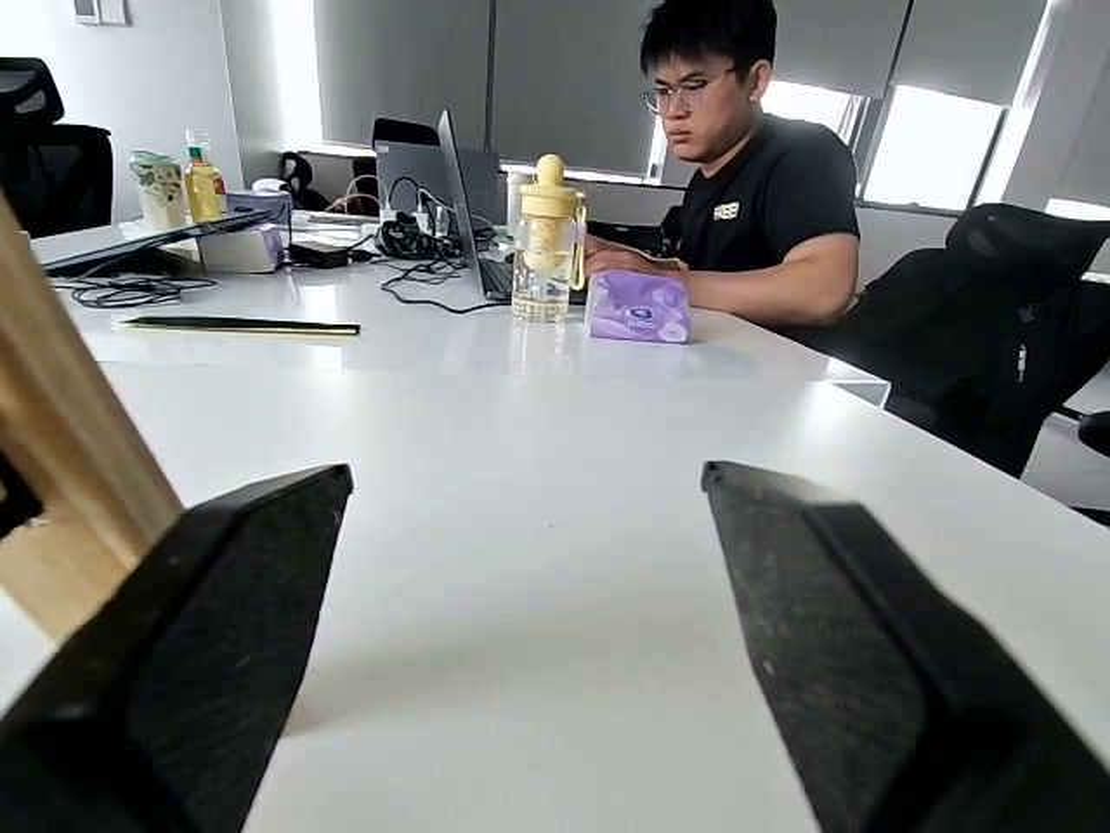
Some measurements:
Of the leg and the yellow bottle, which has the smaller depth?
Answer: The leg
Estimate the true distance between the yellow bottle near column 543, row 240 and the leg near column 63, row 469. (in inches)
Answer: 23.3 inches
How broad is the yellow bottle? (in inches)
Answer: 3.3 inches
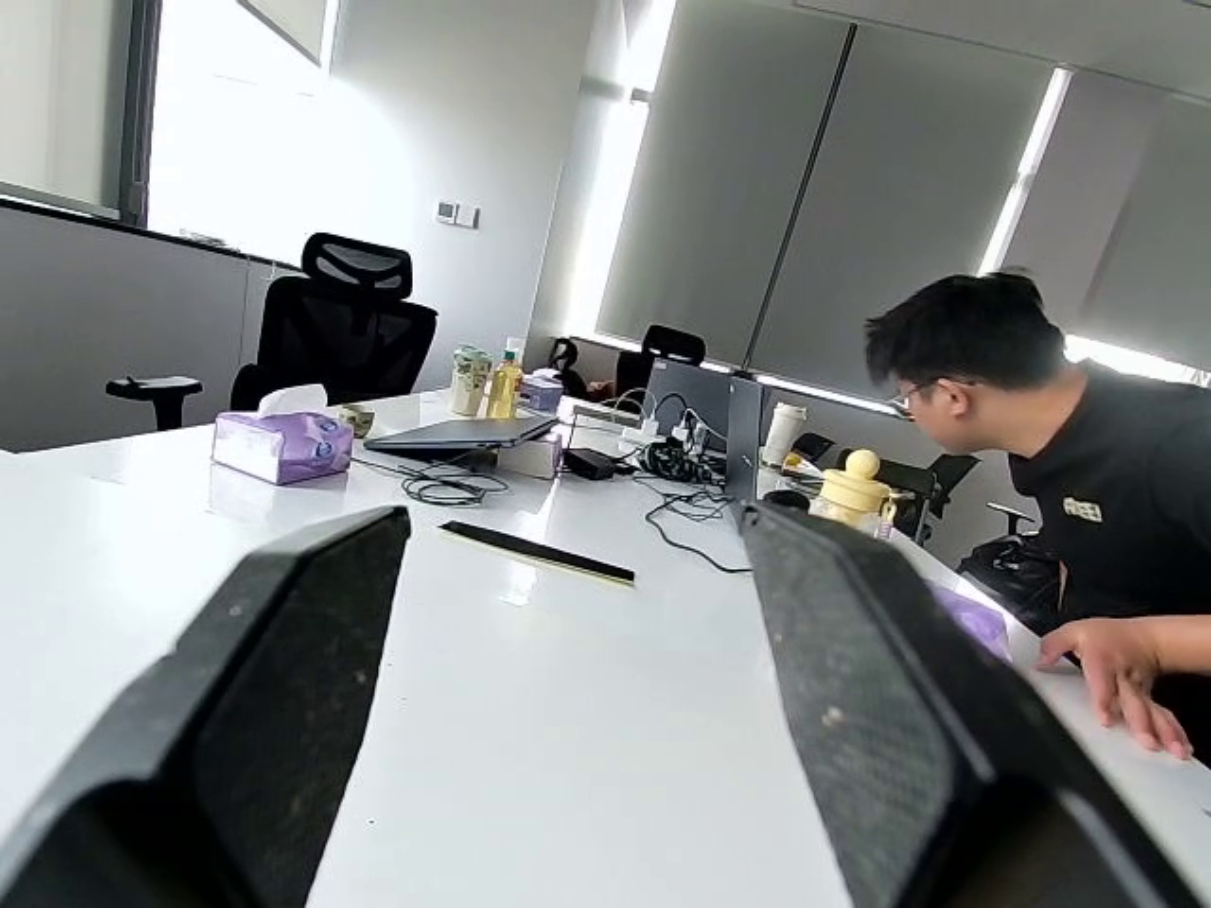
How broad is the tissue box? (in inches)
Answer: 3.3 inches
